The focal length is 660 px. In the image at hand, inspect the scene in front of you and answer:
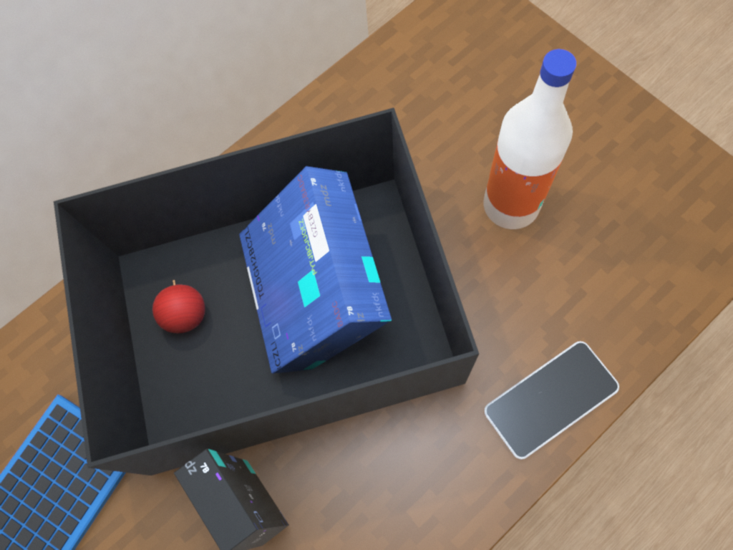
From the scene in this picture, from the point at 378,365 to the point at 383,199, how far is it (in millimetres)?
230

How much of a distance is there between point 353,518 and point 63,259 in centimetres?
43.9

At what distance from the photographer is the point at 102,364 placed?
0.74 meters

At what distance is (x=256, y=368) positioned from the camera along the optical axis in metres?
0.84

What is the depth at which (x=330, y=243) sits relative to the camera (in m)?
0.72

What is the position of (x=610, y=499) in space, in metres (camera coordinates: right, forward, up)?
(0.533, 1.442, -0.489)

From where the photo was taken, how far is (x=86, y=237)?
0.81 meters

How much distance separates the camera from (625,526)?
1.42m

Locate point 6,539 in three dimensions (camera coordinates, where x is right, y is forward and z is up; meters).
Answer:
(-0.421, 0.774, -0.309)

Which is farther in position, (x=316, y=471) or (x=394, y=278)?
(x=394, y=278)

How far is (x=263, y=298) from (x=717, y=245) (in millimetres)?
589

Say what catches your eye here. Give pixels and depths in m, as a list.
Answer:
- box (230, 500): 0.622 m
- bottle (531, 147): 0.699 m

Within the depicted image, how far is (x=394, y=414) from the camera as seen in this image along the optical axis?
0.81 meters

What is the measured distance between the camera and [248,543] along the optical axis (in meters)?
0.66

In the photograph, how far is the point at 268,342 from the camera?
80.2 centimetres

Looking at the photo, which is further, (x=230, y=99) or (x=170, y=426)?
(x=230, y=99)

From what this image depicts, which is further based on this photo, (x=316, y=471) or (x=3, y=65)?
(x=3, y=65)

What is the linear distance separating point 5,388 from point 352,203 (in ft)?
1.68
